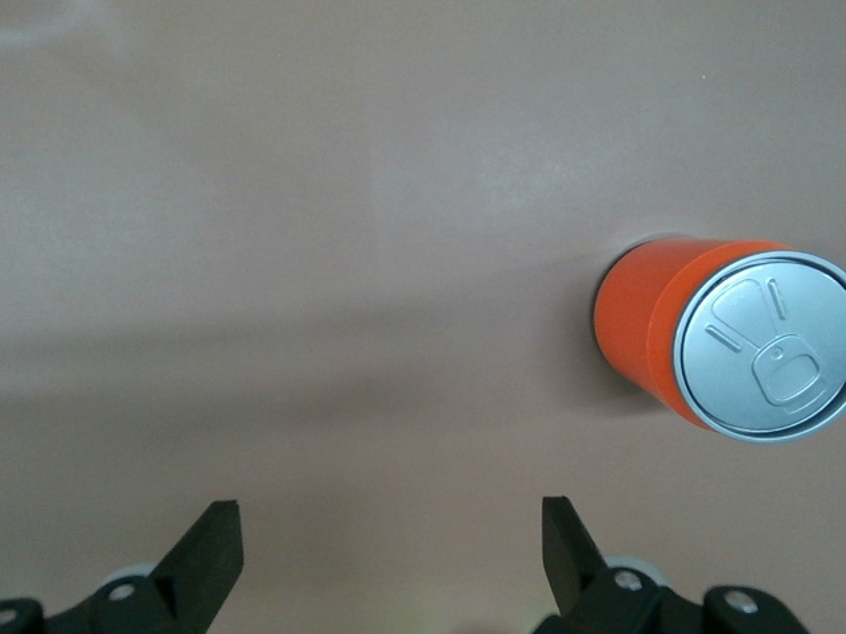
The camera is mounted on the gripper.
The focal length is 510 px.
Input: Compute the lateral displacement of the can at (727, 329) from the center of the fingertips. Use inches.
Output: 10.3 in right
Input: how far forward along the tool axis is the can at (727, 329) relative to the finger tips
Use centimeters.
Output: 25.7 cm
